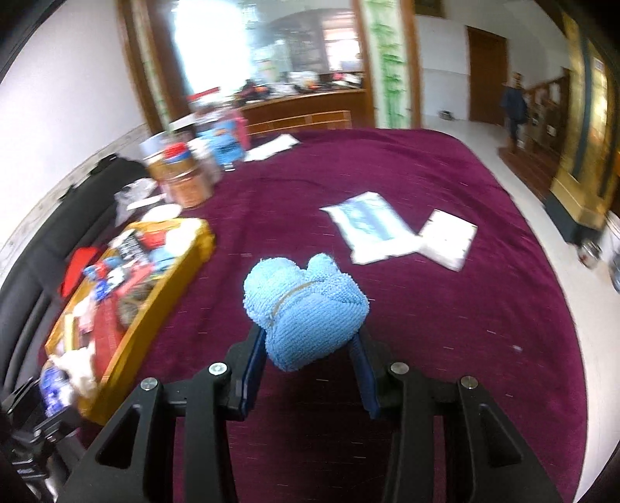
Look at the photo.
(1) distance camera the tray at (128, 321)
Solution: approx. 22.4 centimetres
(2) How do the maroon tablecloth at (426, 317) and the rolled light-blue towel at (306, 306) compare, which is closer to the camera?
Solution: the rolled light-blue towel
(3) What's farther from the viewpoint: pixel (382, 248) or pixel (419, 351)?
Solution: pixel (382, 248)
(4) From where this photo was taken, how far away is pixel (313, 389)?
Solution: approx. 18.3 centimetres
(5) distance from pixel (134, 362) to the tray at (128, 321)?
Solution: approx. 5.3 centimetres
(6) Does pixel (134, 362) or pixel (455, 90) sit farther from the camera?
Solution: pixel (455, 90)
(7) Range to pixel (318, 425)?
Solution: approx. 15.8 centimetres
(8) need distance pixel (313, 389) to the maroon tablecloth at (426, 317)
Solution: approx. 12.7 centimetres
